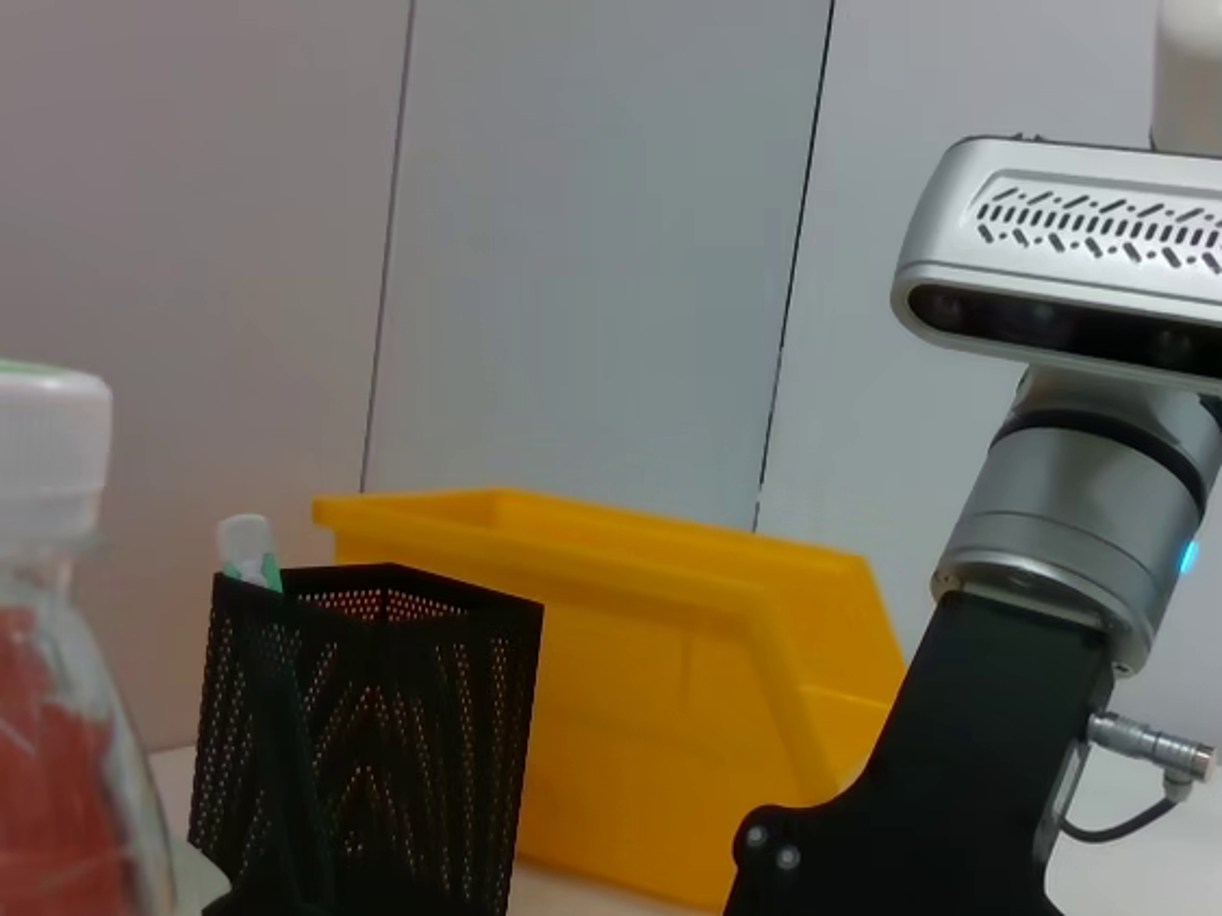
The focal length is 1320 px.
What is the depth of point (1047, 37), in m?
0.874
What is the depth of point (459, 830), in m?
0.400
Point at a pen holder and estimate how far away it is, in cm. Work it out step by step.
Position in the image: (359, 769)
Edge pixels: (196, 769), (520, 802)
Size in pixels = sqrt((520 - 196)^2 + (802 - 769)^2) = 326 px
Physical size ≈ 9.7 cm
Depth = focal length * physical size / size in pixels = 1320 * 9.7 / 326 = 39.3 cm
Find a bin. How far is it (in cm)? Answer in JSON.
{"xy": [695, 695], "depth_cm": 45.6}
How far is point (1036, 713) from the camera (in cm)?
28.2
